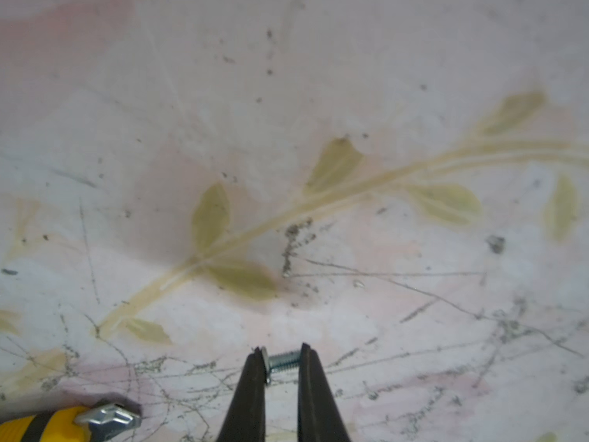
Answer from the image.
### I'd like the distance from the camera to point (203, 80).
7.4 cm

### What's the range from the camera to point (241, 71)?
7.4 cm

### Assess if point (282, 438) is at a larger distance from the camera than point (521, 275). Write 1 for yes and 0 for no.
1

